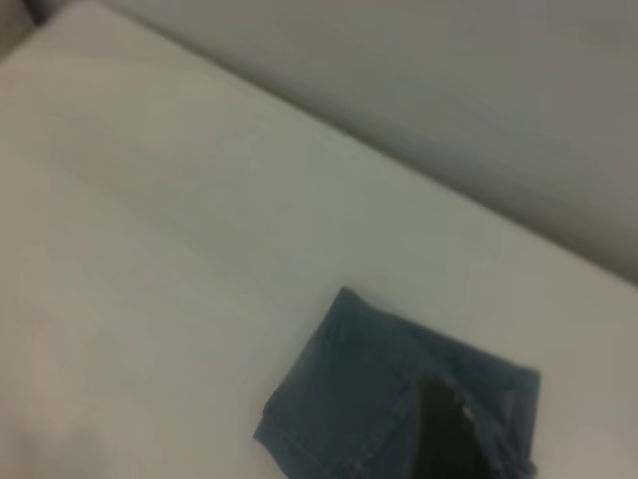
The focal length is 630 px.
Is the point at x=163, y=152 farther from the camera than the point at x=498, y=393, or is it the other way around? the point at x=163, y=152
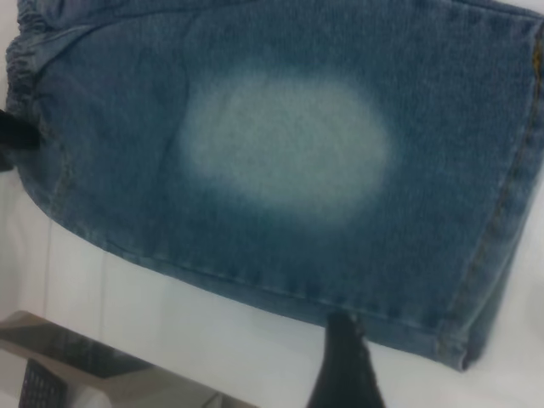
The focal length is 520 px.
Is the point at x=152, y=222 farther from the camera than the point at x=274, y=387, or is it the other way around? the point at x=152, y=222
